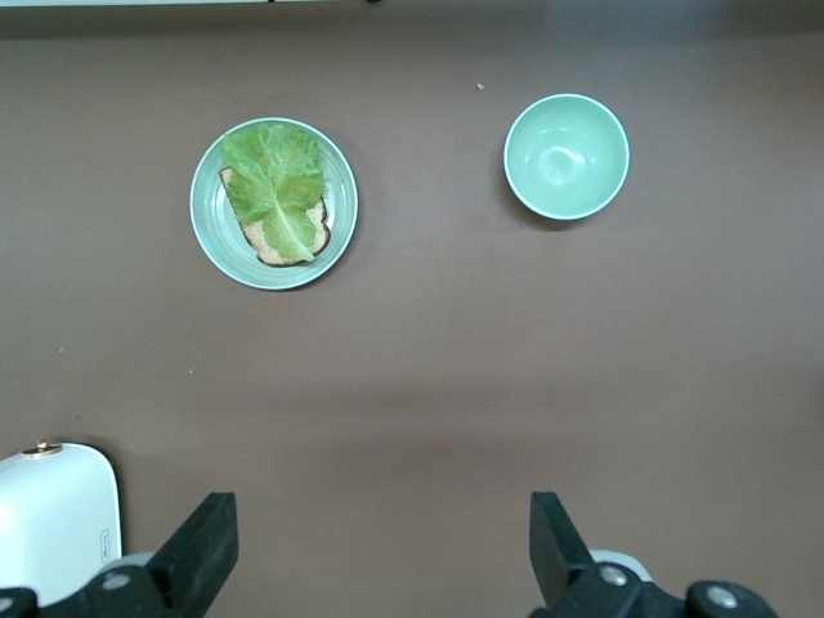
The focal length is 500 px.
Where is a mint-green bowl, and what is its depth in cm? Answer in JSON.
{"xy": [568, 147], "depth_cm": 57.3}
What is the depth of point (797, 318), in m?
0.587
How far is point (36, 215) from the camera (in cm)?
61.9
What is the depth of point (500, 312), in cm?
60.1
